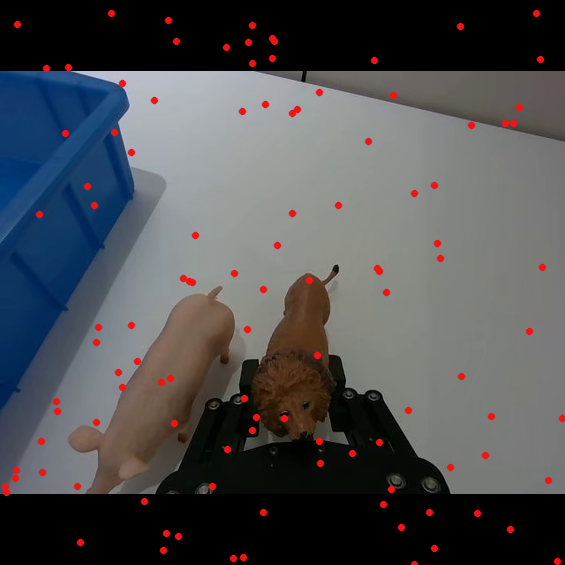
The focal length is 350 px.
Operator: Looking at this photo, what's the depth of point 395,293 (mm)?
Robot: around 239 millimetres
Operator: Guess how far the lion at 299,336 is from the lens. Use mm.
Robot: around 154 millimetres
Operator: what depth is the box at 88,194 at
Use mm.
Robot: around 200 millimetres
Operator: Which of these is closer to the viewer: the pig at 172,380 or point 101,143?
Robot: the pig at 172,380
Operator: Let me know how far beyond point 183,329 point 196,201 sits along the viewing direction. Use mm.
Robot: around 108 millimetres
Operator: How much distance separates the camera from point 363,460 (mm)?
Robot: around 106 millimetres
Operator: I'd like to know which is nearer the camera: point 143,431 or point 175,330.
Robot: point 143,431
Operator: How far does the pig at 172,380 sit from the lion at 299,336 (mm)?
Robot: around 56 millimetres
